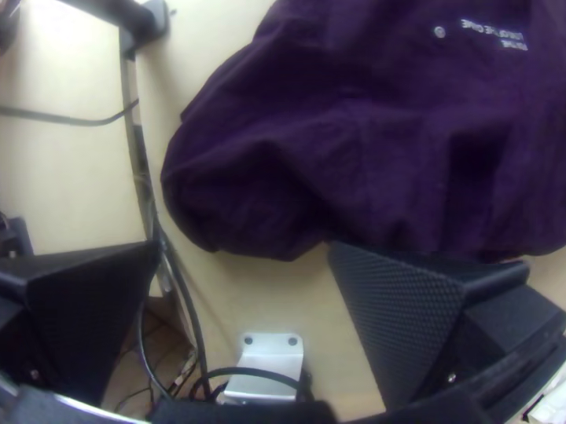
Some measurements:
Prompt: Could you check which is nearer to the camera, the point at (270, 347) or the point at (244, 77)?
Response: The point at (244, 77).

Prompt: Let me check the distance from the point at (362, 82) to the point at (257, 298). No need to be exact.
Response: 7 in.

Prompt: Give the 3D distance separating the point at (408, 89) and the point at (244, 77). No need to be exact.
Response: 4 in.

Prompt: Need to know how much deeper the point at (408, 89) is than the point at (123, 327). No need to be exact.
Response: 3 in.

